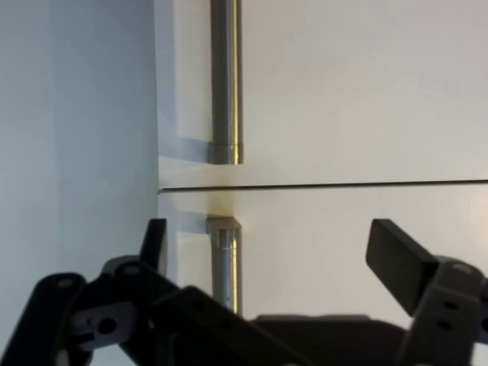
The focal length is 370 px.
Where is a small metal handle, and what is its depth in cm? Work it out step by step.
Position in the image: (223, 226)
Edges: (212, 266), (241, 265)
Size in pixels = √((241 − 212)² + (266 − 265)²) = 29 px
Physical size ≈ 1.6 cm
Depth = focal length × physical size / size in pixels = 370 × 1.6 / 29 = 20.4 cm
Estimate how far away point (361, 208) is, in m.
0.230
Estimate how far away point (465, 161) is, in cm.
23.0
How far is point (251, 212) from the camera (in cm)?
22.6
